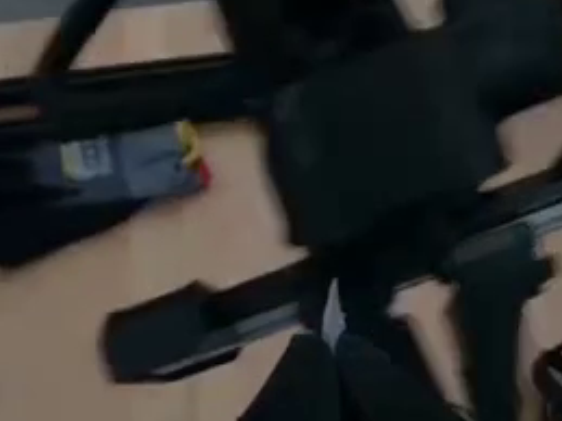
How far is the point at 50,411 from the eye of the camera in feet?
1.64

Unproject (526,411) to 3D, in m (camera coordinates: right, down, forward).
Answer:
(0.175, 0.144, 0.497)

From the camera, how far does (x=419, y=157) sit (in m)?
0.19

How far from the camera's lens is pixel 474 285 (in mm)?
191

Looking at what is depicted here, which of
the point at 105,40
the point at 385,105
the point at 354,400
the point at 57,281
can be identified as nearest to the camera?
the point at 354,400

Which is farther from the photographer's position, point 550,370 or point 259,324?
point 550,370

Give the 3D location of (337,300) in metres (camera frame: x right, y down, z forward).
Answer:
(0.016, 0.026, 0.201)

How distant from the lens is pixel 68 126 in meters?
0.64

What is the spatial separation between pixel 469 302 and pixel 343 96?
2.59 inches

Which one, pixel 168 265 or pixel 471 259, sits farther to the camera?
pixel 168 265

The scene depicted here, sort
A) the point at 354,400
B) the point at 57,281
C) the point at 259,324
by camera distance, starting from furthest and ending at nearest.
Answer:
1. the point at 57,281
2. the point at 259,324
3. the point at 354,400

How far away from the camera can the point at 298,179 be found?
0.20 meters

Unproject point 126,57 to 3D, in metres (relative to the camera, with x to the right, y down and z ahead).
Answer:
(-0.157, -0.155, 0.722)

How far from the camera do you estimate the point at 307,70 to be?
20.6 cm

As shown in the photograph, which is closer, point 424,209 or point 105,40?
point 424,209

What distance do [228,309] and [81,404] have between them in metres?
0.34

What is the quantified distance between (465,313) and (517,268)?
0.02 meters

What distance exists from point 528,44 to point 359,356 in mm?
149

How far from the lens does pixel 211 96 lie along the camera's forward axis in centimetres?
66.7

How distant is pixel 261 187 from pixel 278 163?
42.0 centimetres

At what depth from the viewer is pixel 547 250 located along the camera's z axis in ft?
1.90

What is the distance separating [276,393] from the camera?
82mm

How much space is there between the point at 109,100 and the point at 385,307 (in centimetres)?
52.5
